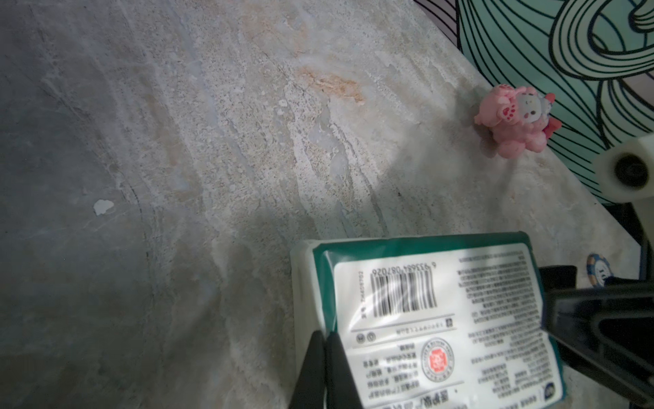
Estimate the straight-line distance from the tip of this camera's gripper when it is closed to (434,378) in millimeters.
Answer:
56

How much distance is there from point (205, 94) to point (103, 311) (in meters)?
0.129

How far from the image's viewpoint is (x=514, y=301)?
0.125 m

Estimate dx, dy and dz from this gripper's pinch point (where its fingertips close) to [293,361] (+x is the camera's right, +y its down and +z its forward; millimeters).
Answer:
(-18, 34, 42)

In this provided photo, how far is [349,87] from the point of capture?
0.632 feet

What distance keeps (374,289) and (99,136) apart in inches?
6.64

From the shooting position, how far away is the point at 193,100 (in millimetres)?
149

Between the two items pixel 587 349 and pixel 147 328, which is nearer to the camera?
pixel 587 349

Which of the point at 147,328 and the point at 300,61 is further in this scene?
the point at 300,61

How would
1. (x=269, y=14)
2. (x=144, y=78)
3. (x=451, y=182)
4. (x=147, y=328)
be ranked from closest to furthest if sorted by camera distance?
(x=147, y=328) < (x=144, y=78) < (x=269, y=14) < (x=451, y=182)

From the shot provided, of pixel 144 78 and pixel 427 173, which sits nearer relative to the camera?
pixel 144 78

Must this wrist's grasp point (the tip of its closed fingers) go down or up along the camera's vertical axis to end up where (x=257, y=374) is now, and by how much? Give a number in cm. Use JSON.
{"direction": "down", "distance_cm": 3.8}

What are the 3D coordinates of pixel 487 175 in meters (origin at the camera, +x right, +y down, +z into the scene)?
(0.162, -0.031, 0.225)

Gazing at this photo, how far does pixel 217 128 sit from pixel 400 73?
0.564ft

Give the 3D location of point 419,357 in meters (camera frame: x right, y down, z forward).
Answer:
(0.044, 0.063, 0.104)

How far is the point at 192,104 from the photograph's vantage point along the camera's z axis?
0.487 feet

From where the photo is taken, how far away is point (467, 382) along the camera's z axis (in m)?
0.108

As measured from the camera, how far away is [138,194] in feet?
0.425

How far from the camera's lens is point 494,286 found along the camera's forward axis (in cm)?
12.3

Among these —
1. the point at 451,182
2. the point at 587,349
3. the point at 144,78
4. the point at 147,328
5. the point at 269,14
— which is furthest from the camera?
the point at 451,182

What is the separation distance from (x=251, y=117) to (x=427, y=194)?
151mm

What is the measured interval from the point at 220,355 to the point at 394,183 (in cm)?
16.1

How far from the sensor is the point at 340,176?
0.172 metres

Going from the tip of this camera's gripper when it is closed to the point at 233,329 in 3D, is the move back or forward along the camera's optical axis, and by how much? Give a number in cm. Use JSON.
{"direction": "forward", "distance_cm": 3.5}

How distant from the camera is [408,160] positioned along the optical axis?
19.6 centimetres

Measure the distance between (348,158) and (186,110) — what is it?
4.48 inches

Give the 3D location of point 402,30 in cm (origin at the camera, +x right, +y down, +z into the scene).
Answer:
(8.0, -16.7, 22.9)
